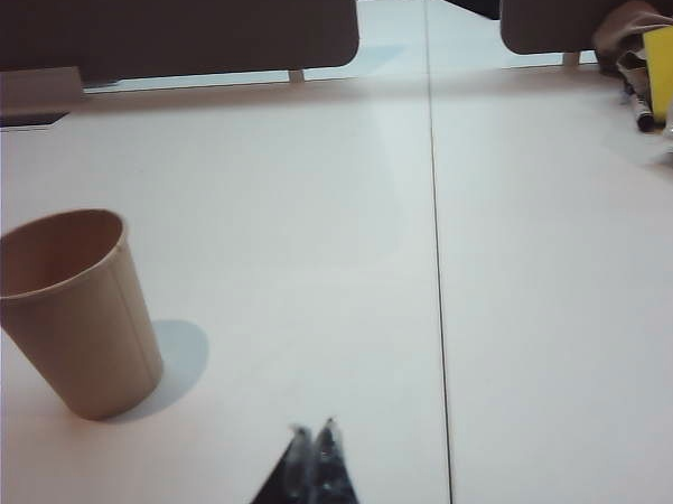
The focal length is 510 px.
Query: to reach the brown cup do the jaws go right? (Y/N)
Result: N.
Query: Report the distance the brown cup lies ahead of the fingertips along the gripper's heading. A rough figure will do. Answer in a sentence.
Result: The axial distance from the jaws to the brown cup is 114 mm.
